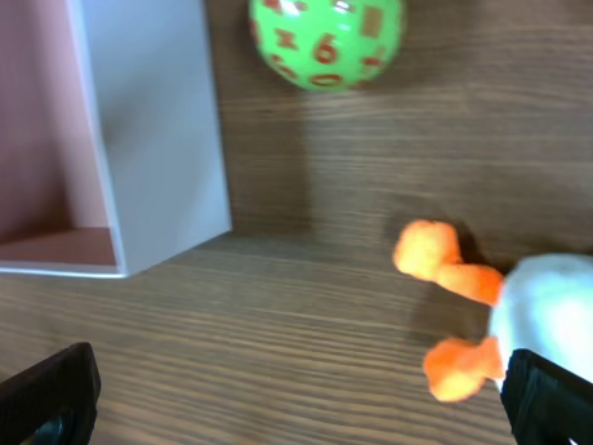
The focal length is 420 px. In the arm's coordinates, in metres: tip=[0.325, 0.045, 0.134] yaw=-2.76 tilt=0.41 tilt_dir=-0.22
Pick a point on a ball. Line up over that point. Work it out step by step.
Ball: pixel (325, 34)
Spot straight below the gripper: (399, 226)
Offset right in the picture ≈ -0.022 m
Offset up in the picture ≈ 0.087 m
Picture right, in the arm's axes = (cos(yaw), sin(yaw)) = (cos(-2.76), sin(-2.76)) = (-0.928, -0.372)
Picture up, in the arm's axes = (-sin(yaw), cos(yaw)) = (0.372, -0.928)
Move = offset right × picture right + offset up × picture up = -0.022 × (-0.928, -0.372) + 0.087 × (0.372, -0.928) = (0.053, -0.073) m
Goal = tip + move = (0.325, 0.045) + (0.053, -0.073) = (0.378, -0.028) m
Length of the move = √(0.053² + (-0.073)²) = 0.090 m
Already lined up (within 0.02 m)? 0.090 ≥ 0.02, so no
